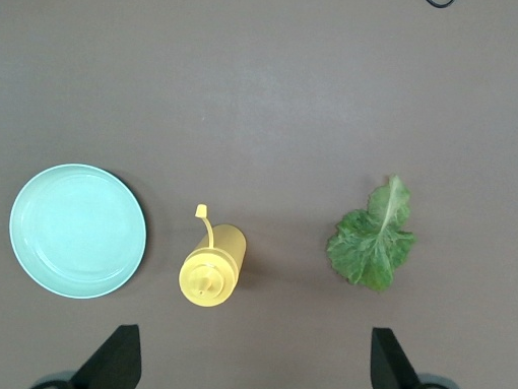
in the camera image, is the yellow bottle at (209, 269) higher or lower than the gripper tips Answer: Higher
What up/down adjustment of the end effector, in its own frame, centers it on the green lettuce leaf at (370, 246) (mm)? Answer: Down: 63 mm
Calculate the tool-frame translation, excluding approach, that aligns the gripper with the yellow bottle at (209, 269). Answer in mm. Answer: Left: 68 mm; down: 49 mm
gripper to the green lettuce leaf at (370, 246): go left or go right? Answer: Right
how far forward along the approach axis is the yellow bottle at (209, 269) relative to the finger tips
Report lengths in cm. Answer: 25.1 cm
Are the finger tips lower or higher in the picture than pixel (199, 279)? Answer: Lower
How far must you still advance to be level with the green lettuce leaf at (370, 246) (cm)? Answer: 40.4 cm
